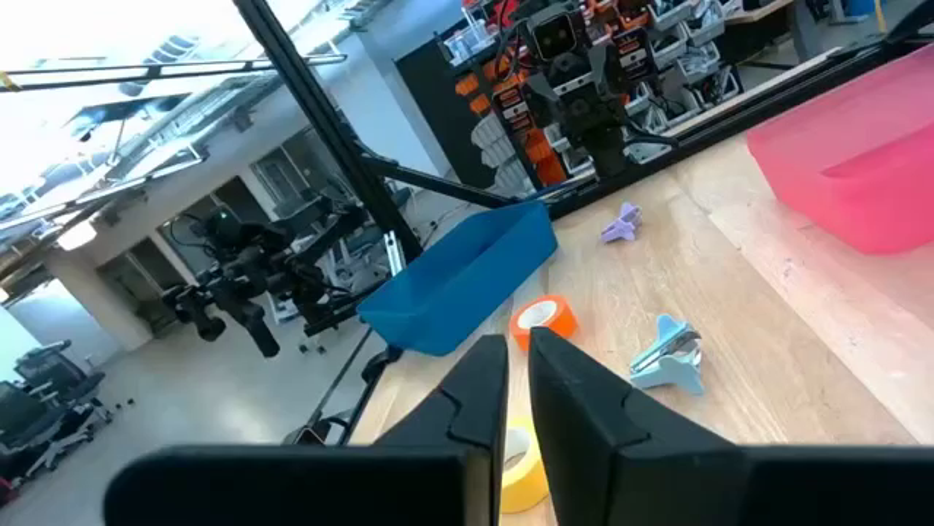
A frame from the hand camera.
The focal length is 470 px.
Query: Could you work out the 3D offset from the gripper's fingertips to the pale blue stapler remover? Three numbers please, in centimeters, along the camera axes: x right, y down, z forward.
Result: [10.9, 4.2, 17.5]
